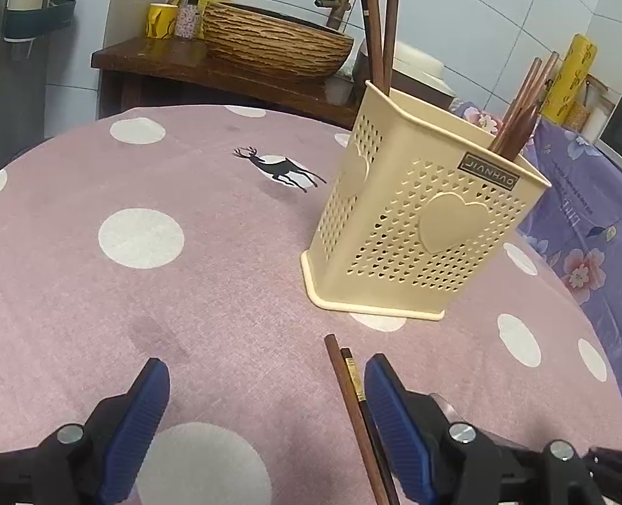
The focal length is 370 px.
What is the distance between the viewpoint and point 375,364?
11.3 centimetres

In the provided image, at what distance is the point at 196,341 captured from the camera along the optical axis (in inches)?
8.38

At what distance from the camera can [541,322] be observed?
38.6 cm

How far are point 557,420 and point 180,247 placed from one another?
0.383m

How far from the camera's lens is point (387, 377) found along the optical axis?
0.348 ft

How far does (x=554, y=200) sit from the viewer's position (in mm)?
913

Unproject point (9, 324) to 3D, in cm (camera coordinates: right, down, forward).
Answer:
(-18.2, 4.3, 16.3)

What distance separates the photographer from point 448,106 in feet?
2.504

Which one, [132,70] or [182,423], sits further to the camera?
[132,70]

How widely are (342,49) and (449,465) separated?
884 mm

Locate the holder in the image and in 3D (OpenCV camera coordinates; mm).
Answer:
(422, 225), at (73, -18, 233)

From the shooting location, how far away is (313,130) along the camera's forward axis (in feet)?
1.855

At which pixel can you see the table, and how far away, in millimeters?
(40,284), 194 millimeters

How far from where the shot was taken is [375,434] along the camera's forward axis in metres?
0.202

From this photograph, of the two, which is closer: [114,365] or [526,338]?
[114,365]

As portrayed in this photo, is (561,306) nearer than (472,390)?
No

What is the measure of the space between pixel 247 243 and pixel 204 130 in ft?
0.730

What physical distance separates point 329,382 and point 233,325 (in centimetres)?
7.3

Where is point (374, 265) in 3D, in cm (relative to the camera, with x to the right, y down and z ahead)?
(4.6, 0.9, 26.0)
